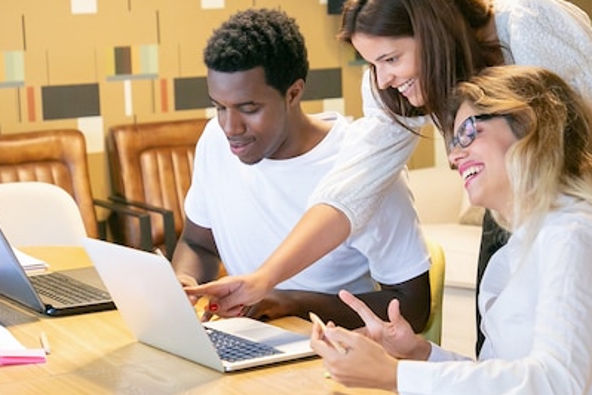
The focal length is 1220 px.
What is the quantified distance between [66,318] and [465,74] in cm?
90

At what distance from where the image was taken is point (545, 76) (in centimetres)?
185

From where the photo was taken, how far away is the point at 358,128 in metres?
2.47

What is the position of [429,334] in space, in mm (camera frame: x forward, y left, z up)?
(2555, -280, -287)

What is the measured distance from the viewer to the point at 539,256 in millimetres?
1708

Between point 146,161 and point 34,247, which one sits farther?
point 146,161

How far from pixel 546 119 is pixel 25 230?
7.10 ft

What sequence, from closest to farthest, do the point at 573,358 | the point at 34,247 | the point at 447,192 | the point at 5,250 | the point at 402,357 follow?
the point at 573,358 < the point at 402,357 < the point at 5,250 < the point at 34,247 < the point at 447,192

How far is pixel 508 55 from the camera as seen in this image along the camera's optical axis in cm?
212

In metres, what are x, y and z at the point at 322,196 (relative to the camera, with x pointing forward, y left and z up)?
(2.40, -0.05, 0.00)

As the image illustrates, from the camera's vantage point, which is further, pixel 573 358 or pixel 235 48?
pixel 235 48

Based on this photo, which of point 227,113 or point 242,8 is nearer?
point 227,113

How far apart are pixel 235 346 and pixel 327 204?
0.46 metres

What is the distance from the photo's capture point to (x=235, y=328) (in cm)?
217

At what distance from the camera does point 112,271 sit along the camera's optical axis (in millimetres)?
2067

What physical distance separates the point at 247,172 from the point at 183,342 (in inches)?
31.8

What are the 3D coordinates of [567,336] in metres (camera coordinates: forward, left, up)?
(1.62, -0.36, -0.18)

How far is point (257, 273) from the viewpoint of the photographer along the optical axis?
2258 millimetres

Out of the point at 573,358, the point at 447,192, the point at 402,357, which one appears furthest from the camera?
the point at 447,192

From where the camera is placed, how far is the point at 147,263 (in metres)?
1.88

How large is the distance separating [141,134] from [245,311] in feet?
9.49

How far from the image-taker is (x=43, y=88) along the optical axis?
16.4ft

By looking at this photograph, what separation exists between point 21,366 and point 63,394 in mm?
203
